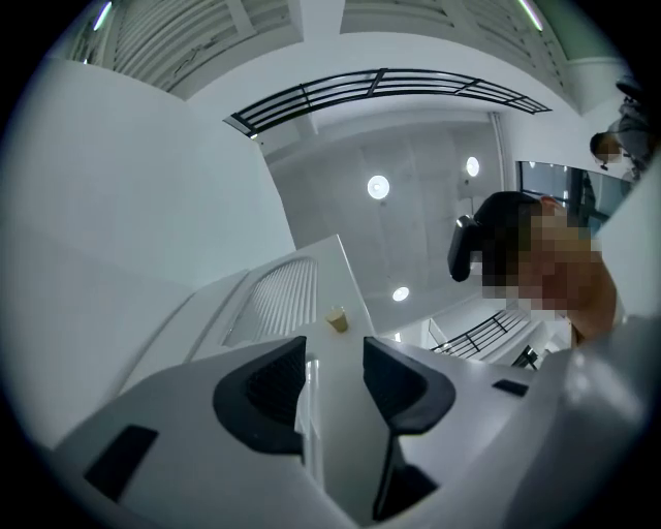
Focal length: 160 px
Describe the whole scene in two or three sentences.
A wide fisheye view shows a white interior with a high ceiling, round lights and black railings overhead. Two black gripper jaws are in the foreground, with a small tan cup beyond them on a pale surface. A person with a blurred face and a black device on their head is at the right, and another person is partly visible at the upper right.
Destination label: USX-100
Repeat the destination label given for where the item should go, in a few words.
USX-100
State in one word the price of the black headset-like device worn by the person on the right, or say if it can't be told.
Unknown
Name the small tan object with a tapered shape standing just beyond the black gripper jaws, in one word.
Cup
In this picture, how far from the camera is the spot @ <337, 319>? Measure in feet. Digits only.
0.5
